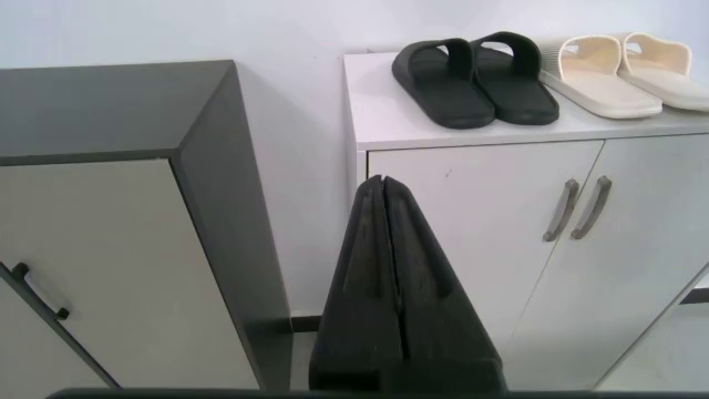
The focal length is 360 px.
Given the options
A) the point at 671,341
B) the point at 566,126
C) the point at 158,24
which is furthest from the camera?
the point at 671,341

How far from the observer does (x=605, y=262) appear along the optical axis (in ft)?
1.471

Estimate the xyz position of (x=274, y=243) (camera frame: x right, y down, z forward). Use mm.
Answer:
(-168, 79, 756)

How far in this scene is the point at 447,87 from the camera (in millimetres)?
365

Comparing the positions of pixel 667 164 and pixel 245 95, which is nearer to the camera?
pixel 667 164

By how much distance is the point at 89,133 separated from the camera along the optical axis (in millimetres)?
337

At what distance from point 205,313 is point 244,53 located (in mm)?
353

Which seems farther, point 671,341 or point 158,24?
point 671,341

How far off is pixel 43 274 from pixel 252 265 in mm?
251

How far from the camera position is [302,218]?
2.361 ft

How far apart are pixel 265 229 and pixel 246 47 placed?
31.6 centimetres

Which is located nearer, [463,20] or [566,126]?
[566,126]

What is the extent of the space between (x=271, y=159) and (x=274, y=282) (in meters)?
0.273

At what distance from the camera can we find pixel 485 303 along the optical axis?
514mm

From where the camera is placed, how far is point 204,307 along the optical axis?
47.7 centimetres

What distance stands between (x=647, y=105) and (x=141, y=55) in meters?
0.588

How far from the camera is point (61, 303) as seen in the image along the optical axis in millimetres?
457

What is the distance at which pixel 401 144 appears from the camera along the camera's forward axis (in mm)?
319

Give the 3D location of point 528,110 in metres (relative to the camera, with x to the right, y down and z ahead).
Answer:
(0.158, -0.086, 0.325)

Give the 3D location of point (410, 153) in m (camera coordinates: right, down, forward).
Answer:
(0.050, -0.047, 0.324)

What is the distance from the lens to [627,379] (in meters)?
0.858

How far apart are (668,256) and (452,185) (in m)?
0.320

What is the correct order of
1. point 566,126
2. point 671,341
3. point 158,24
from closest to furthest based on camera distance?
point 566,126 < point 158,24 < point 671,341
